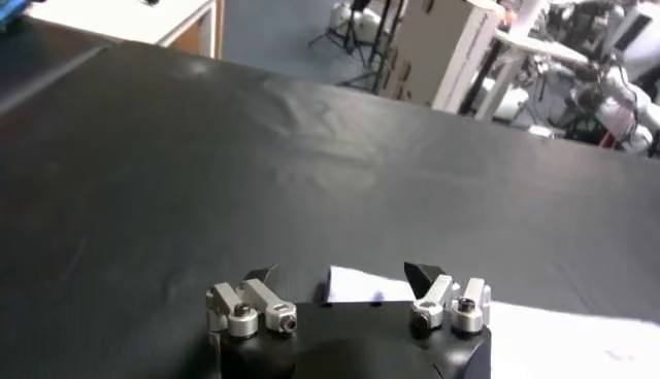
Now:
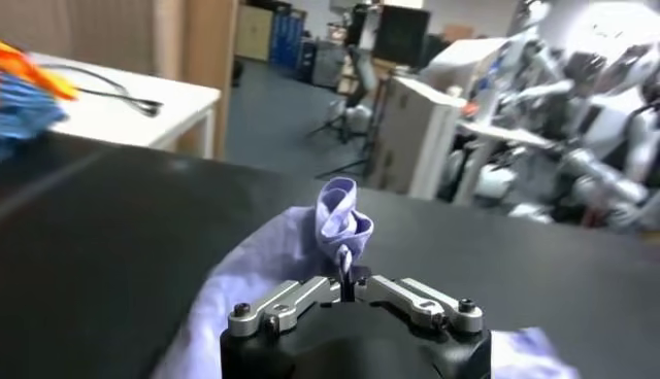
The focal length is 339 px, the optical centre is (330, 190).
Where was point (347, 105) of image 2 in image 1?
[352, 8]
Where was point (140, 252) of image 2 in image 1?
[176, 176]
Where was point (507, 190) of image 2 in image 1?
[519, 110]
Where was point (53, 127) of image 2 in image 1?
[28, 10]
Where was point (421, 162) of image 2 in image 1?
[447, 76]
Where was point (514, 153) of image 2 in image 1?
[540, 70]
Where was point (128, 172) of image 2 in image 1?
[138, 74]
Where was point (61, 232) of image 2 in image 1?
[72, 148]
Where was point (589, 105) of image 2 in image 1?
[635, 16]
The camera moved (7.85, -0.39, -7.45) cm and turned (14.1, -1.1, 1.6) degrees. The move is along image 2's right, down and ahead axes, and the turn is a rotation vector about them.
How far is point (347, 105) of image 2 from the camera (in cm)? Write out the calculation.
Match in image 1: (352, 8)
Lens distortion: small
Corrected for the turn = (352, 8) rotated by (-14.1, 1.1, -1.6) degrees = (353, 104)
Disparity in x = 353 - 347 = 6 px, too small to triangulate
Depth by eye: about 387.4 cm
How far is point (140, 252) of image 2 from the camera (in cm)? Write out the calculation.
Match in image 1: (176, 176)
Lens distortion: small
Corrected for the turn = (176, 176) rotated by (-14.1, 1.1, -1.6) degrees = (181, 265)
Disparity in x = 181 - 140 = 41 px
Pixels from centre = 181 - 330 = -149 px
Depth = (focal length * move right - pixels from centre * move ahead) / disparity = (339 * 7.85 - (-149) * (-7.45)) / 41 = (2661.15 - 1110.05) / 41 = 1551.1 / 41 = 37.8 cm
